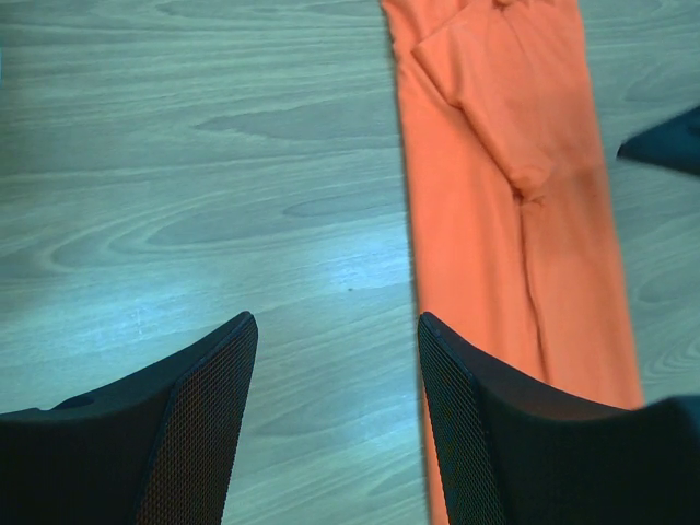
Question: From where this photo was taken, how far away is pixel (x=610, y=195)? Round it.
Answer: Approximately 17 in.

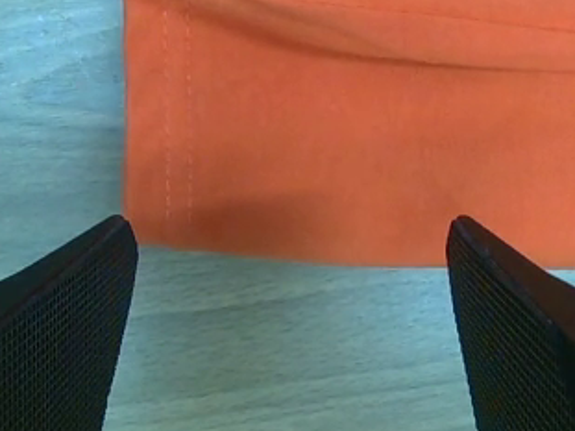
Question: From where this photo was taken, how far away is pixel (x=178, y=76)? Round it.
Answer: Approximately 7 in.

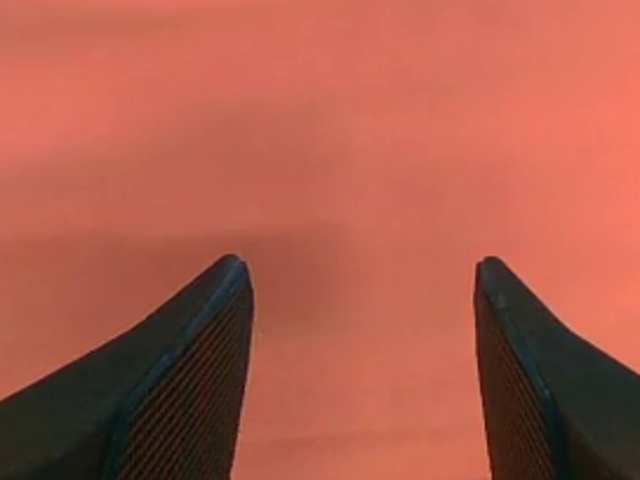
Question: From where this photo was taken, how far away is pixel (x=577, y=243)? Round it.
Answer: Approximately 8 in.

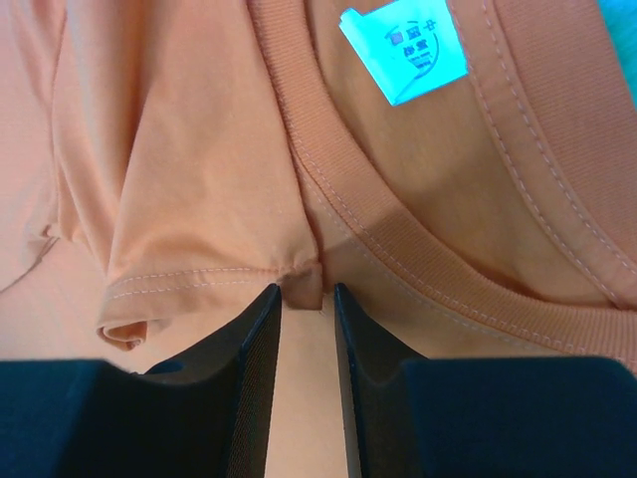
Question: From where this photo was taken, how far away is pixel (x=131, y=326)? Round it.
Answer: Approximately 8 in.

